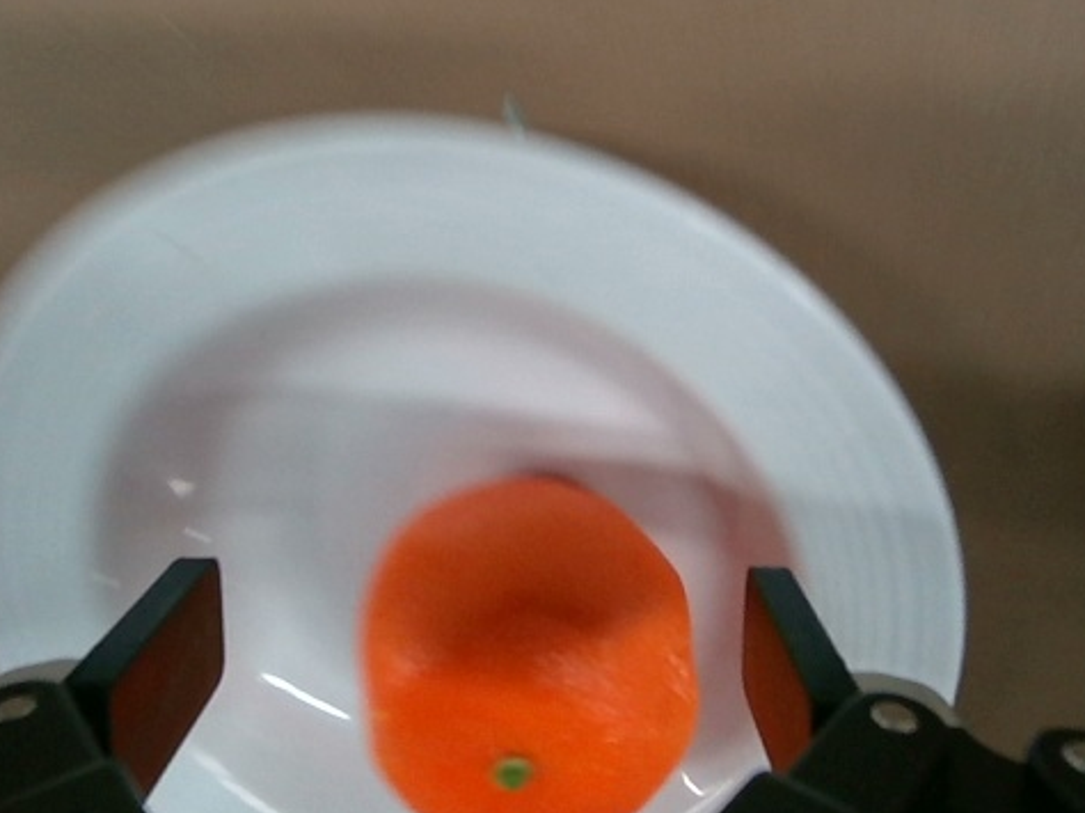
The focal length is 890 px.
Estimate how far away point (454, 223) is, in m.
0.17
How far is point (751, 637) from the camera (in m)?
0.15
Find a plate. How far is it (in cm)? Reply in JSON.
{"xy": [307, 328], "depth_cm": 19.0}
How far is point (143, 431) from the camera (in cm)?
20.0
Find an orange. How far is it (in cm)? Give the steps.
Pixel: (525, 637)
Edges: (362, 648), (690, 648)
Apparent span = 690 - 362 = 328 px
Physical span ≈ 6.6 cm
Depth = focal length * physical span / apparent span = 890 * 6.6 / 328 = 17.9 cm
